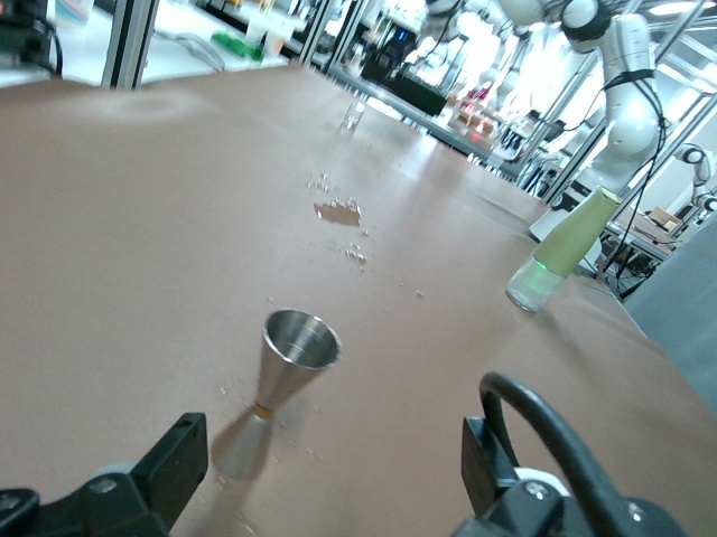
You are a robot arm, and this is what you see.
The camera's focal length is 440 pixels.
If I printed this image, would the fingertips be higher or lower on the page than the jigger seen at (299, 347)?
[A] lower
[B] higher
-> A
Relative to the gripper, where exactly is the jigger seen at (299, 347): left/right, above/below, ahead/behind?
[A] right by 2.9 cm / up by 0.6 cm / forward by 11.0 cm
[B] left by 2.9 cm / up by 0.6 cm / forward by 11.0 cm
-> B
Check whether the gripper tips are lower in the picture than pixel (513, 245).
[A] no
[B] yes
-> B
